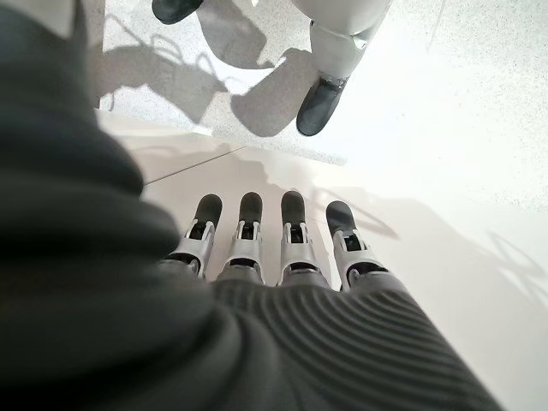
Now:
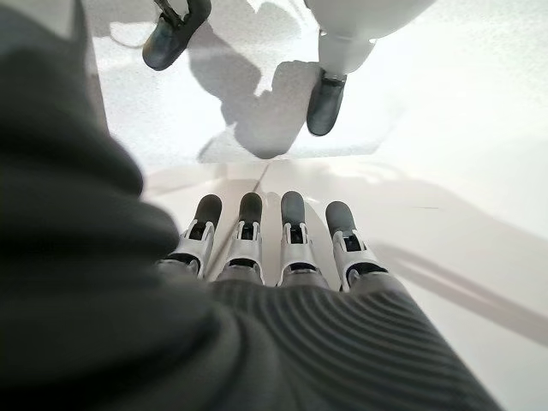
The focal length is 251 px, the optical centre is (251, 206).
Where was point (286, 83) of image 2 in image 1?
[287, 73]
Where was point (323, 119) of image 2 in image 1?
[312, 120]
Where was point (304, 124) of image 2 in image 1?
[293, 120]
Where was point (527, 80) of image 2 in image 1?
[519, 136]
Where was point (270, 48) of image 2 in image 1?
[280, 33]
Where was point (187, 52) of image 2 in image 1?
[197, 13]
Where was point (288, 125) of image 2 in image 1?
[279, 116]
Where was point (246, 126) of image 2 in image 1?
[238, 105]
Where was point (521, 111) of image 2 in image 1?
[504, 166]
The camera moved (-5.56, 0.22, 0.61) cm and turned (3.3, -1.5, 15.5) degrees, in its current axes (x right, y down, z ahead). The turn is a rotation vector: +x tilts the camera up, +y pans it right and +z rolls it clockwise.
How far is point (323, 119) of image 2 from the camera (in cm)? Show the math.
Same point in image 1: (312, 120)
Lens distortion: small
With the camera's turn undone = (312, 120) rotated by (-3.3, 1.5, -15.5) degrees = (295, 122)
Disparity in x = 295 - 323 = -28 px
Pixels from centre = 295 - 251 = 44 px
Depth = (focal length · move right - pixels from centre · move ahead) / disparity = (251 · (-5.56) - 44 · 0.61) / (-28) = (-1395.56 - 26.84) / (-28) = -1422.4 / (-28) = 50.8 cm
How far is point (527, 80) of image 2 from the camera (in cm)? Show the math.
Same point in image 1: (519, 136)
Lens distortion: too large to triangulate
Estimated depth ≈ 47.6 cm
